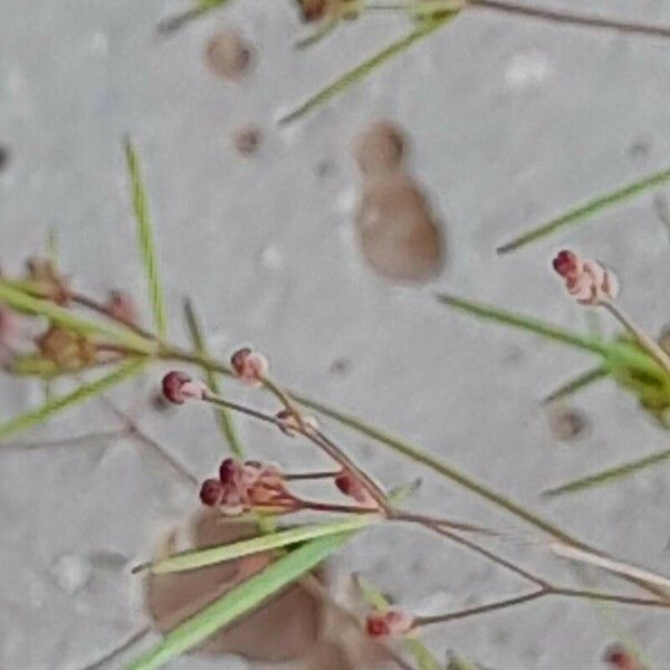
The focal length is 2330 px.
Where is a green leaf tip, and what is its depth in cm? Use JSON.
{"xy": [256, 546], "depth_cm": 9.9}
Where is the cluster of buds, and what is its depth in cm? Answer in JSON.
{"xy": [246, 488], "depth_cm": 9.8}
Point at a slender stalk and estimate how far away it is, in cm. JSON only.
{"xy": [313, 438], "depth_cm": 10.1}
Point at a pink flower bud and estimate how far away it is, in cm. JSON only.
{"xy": [585, 278], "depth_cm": 9.4}
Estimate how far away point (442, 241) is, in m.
0.144
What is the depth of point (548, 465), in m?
0.144
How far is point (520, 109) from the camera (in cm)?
14.3
